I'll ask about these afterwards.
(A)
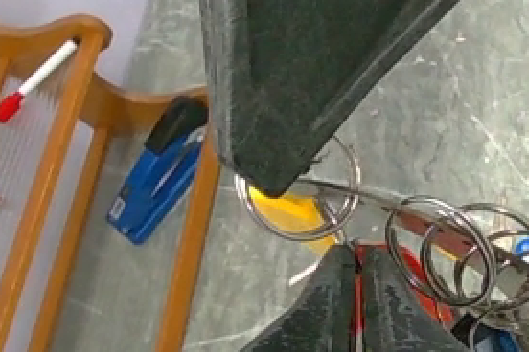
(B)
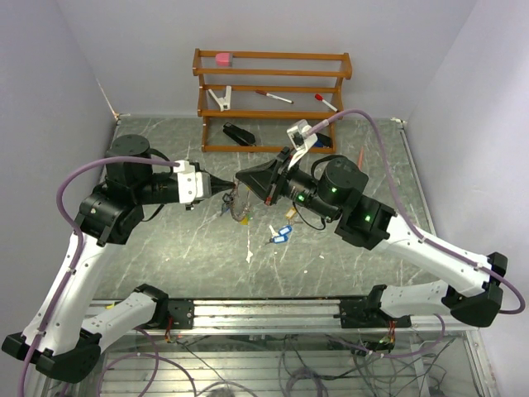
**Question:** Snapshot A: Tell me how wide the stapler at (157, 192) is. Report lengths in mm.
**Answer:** 57 mm

